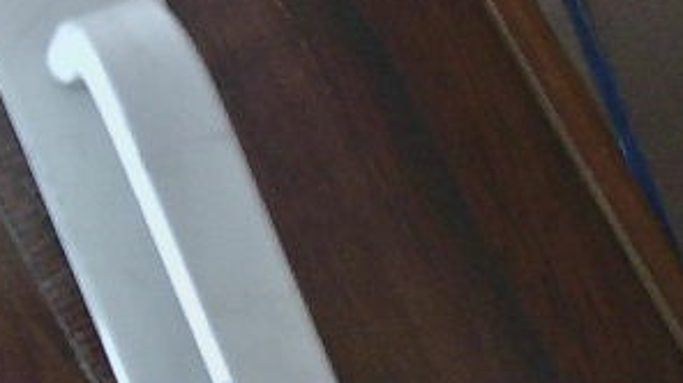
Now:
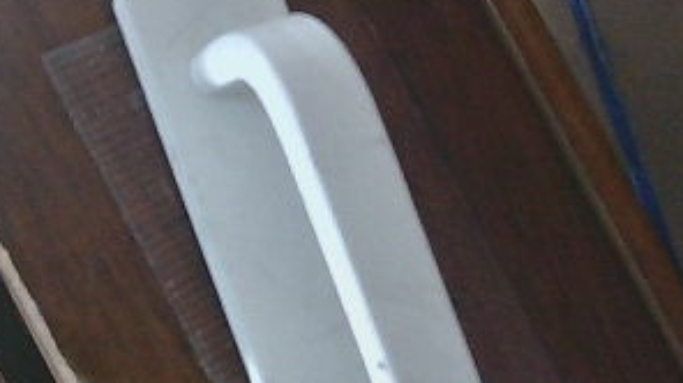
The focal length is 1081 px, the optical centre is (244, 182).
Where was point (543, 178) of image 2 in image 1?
[527, 147]
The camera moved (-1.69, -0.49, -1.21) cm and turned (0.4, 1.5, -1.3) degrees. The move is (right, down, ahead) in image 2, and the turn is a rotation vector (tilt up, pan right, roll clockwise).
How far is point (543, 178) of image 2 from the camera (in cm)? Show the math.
In image 1: (527, 147)
Lens distortion: small
Corrected for the turn = (527, 147) rotated by (-0.4, -1.5, 1.3) degrees = (498, 161)
Disparity in x = 498 − 543 = -45 px
Pixels from centre = 498 − 244 = 254 px
Depth = (focal length × move right − pixels from centre × move ahead) / disparity = (1081 × (-1.69) − 254 × (-1.21)) / (-45) = (-1826.89 − (-307.34)) / (-45) = -1519.55 / (-45) = 33.8 cm
